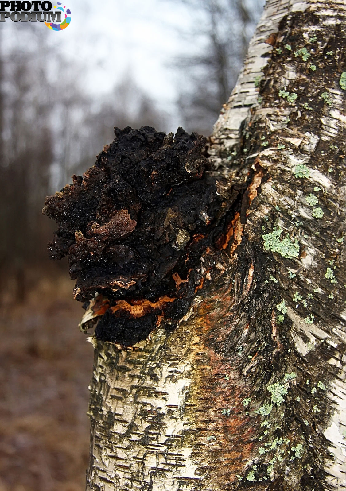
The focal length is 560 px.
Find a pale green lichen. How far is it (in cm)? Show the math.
Location: (281, 245)
Edge pixels: (262, 235), (299, 253)
Size in pixels = sqrt((299 - 262)**2 + (253 - 235)**2) = 41 px
True size ~ 4.4 cm
Depth = focal length * true size / size in pixels = 560 * 4.4 / 41 = 60.1 cm
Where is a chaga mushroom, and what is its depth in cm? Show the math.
Location: (138, 230)
Edge pixels: (109, 340), (163, 133)
Size in pixels = sqrt((163 - 109)**2 + (340 - 133)**2) = 214 px
True size ~ 23.7 cm
Depth = focal length * true size / size in pixels = 560 * 23.7 / 214 = 62.0 cm
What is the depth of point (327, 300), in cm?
59.3
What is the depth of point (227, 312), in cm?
59.1
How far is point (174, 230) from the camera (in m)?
0.606
